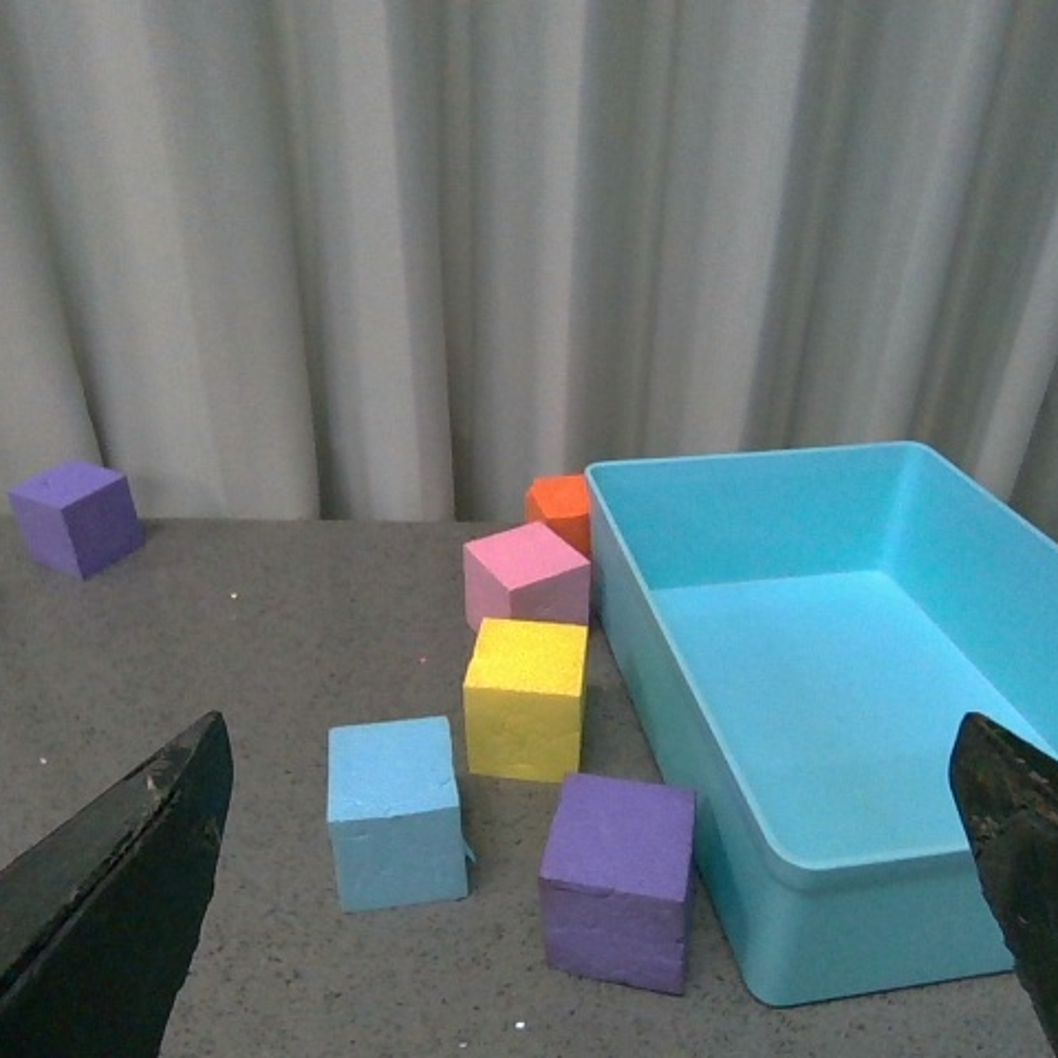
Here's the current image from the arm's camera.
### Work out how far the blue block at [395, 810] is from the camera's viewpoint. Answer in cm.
37.4 centimetres or so.

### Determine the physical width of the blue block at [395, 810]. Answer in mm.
Something like 57 millimetres.

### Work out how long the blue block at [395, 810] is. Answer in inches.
I'd say 3.3 inches.

